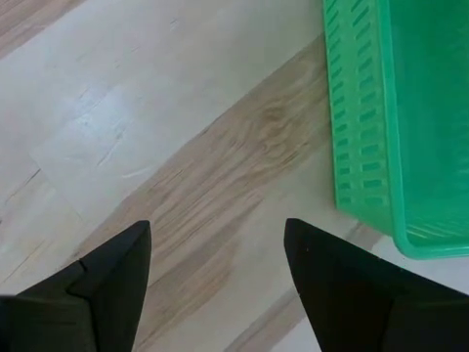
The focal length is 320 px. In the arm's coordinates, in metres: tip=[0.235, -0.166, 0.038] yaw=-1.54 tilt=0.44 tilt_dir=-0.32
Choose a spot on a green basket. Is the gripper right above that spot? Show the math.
Green basket: pixel (412, 48)
Spot straight below the gripper: (193, 224)
Gap right in the image ≈ 0.128 m
Gap up in the image ≈ 0.098 m
Image right, in the arm's axes = (cos(yaw), sin(yaw)) = (cos(-1.54), sin(-1.54)) = (0.031, -1.000)
Image up, in the arm's axes = (-sin(yaw), cos(yaw)) = (1.000, 0.031)
Move = gap right × image right + gap up × image up = 0.128 × (0.031, -1.000) + 0.098 × (1.000, 0.031) = (0.102, -0.125) m
Goal = tip + move = (0.235, -0.166) + (0.102, -0.125) = (0.337, -0.291) m
Distance to move = √(0.102² + (-0.125)²) = 0.161 m
Lined up (within 0.02 m)? 0.161 ≥ 0.02, so no
